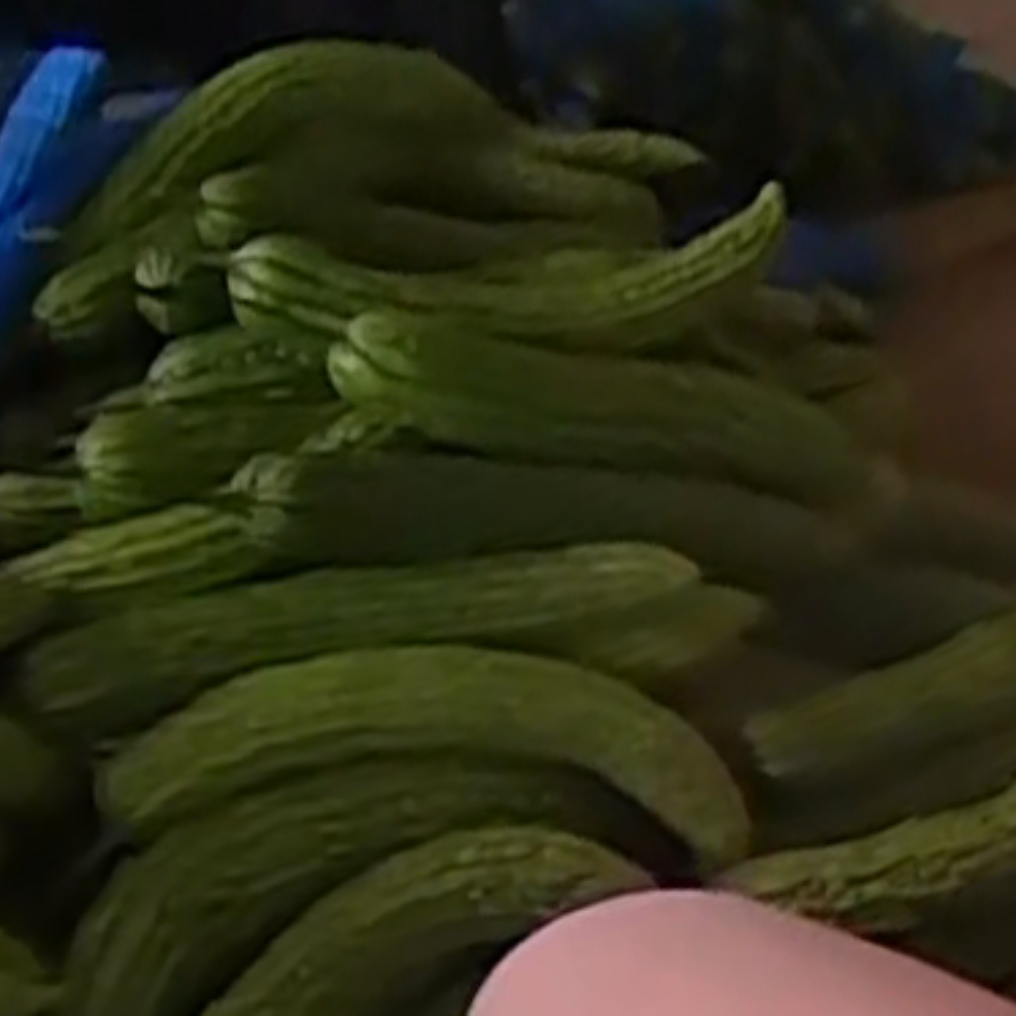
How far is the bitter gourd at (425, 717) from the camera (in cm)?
72.5
